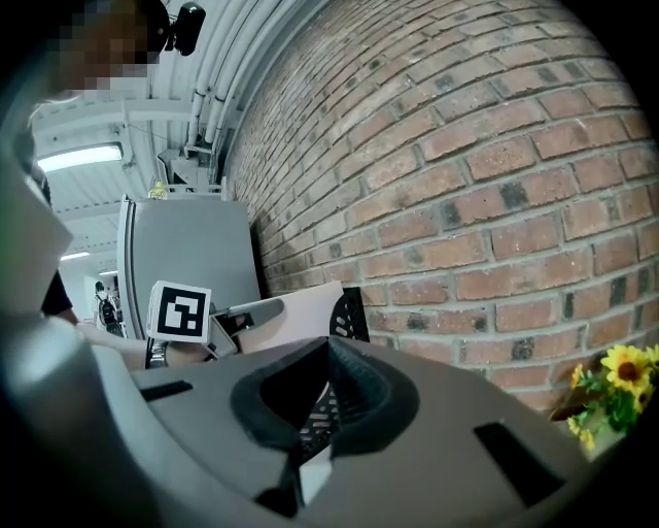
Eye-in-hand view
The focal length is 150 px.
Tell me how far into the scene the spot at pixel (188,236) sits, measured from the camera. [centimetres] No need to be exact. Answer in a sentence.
From where the picture was taken, the spot at pixel (188,236) is about 48 cm away.

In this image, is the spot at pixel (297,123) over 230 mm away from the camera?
yep

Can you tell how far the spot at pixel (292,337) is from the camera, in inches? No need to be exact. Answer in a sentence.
The spot at pixel (292,337) lies at roughly 10 in from the camera.

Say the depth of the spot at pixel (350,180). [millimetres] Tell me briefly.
The spot at pixel (350,180) sits 328 mm from the camera.

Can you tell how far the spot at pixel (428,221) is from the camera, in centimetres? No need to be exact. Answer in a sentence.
The z-distance from the camera to the spot at pixel (428,221) is 23 cm.

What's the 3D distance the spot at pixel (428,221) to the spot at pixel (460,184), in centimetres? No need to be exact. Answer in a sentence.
Measured point to point, the spot at pixel (428,221) and the spot at pixel (460,184) are 8 cm apart.

